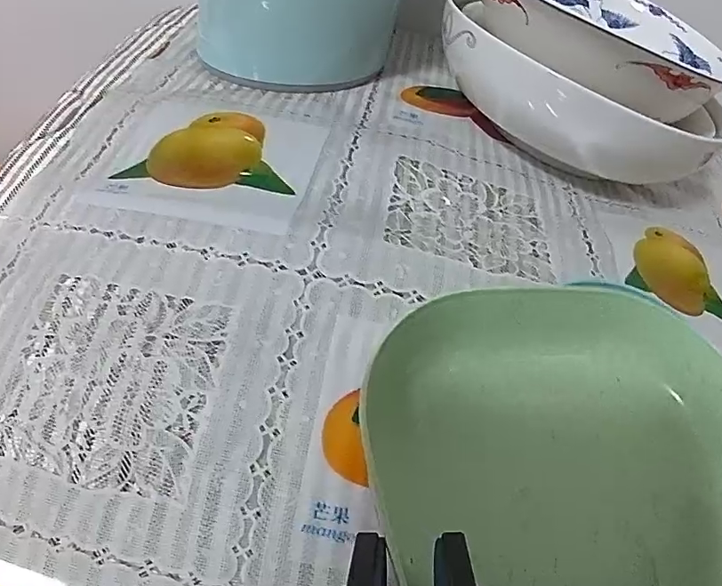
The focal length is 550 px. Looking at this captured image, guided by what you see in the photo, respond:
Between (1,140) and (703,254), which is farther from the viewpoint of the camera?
(1,140)

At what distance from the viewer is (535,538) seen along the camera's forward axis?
147 mm

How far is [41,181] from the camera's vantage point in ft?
0.753

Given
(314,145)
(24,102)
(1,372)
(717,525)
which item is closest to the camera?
(717,525)

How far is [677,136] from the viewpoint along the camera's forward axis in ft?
0.790

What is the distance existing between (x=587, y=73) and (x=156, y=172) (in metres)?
0.217

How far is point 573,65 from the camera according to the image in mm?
255

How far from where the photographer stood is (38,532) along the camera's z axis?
0.133 meters

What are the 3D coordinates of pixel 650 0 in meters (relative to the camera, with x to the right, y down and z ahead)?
(0.222, -0.255, 0.357)

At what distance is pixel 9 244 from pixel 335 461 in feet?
0.551

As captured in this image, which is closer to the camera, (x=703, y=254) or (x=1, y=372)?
(x=1, y=372)

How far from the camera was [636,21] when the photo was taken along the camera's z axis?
339 mm

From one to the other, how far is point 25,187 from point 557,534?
26.9 cm

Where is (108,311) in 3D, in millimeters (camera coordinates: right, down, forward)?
(-93, 3, 188)

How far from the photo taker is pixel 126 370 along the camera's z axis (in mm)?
174

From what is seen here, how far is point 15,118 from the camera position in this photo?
47.6cm

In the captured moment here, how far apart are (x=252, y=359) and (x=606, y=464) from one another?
0.127 m

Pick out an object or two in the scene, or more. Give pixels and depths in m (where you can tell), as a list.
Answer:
- white bowl [583, 124]: 0.251 m
- green square plate [557, 453]: 0.166 m
- patterned bowl [601, 26]
